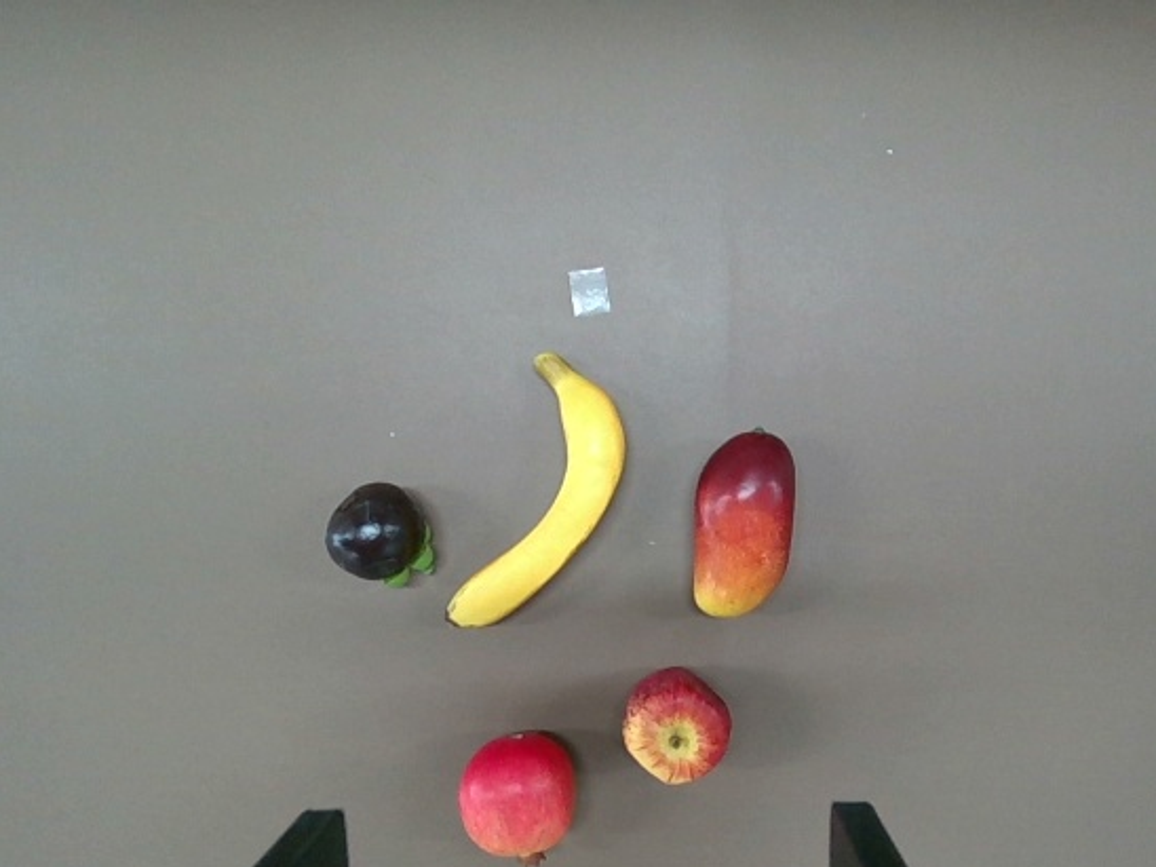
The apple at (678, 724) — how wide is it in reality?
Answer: Around 7.2 cm.
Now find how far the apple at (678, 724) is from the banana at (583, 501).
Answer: Around 15.3 cm.
